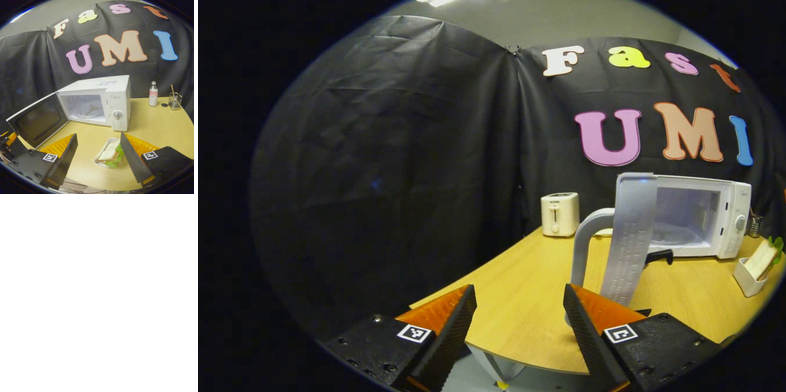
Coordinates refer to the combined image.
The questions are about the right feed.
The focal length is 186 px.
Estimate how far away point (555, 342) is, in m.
0.189
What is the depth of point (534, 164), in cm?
91.8
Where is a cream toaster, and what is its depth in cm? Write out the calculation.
Position in the image: (559, 214)
Edges: (541, 215), (579, 215)
Size in pixels = 579 − 541 = 38 px
Real size ≈ 14.6 cm
Distance = focal length × real size / size in pixels = 186 × 14.6 / 38 = 71.5 cm
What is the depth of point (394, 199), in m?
0.431
